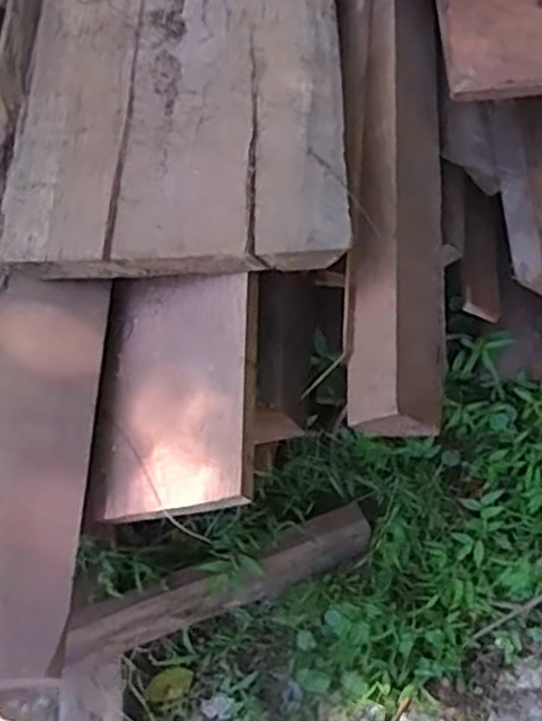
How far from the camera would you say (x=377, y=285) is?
1040 millimetres

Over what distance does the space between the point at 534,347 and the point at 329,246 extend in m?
0.625

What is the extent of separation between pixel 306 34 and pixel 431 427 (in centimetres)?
63.6

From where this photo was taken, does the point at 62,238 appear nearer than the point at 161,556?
Yes

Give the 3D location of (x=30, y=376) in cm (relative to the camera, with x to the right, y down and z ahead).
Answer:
(-30.3, 2.4, 98.4)

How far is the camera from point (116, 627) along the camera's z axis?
3.802 feet

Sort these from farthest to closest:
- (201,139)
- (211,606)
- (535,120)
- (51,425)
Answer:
(535,120)
(211,606)
(201,139)
(51,425)

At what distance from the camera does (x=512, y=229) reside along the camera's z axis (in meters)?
1.253

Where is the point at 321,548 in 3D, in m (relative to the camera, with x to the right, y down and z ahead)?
(0.094, 0.346, 1.313)

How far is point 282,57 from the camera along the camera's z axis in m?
1.156

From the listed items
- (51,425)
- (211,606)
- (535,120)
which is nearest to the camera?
(51,425)

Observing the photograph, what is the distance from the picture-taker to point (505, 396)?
141.3cm

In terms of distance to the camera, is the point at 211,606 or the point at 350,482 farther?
the point at 350,482

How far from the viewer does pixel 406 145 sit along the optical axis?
1155 mm

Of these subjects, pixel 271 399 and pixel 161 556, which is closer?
pixel 271 399

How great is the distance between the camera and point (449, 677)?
1204 mm

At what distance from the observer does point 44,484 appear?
91.3cm

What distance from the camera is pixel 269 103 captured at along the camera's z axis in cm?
111.0

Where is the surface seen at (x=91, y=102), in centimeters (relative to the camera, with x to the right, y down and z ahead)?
(-25.5, -37.2, 115.3)

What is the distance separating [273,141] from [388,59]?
12.06 inches

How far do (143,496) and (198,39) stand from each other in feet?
2.348

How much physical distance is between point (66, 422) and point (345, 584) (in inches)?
23.91

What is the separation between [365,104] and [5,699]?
117.7cm
